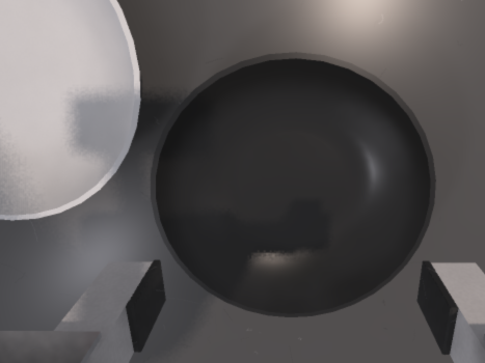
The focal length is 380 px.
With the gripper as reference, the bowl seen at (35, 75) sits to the left.
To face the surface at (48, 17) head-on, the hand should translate 13.7 centimeters to the left and 7.6 centimeters up.
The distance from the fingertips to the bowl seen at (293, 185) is 13.9 centimeters.
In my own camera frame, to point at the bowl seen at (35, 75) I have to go up.
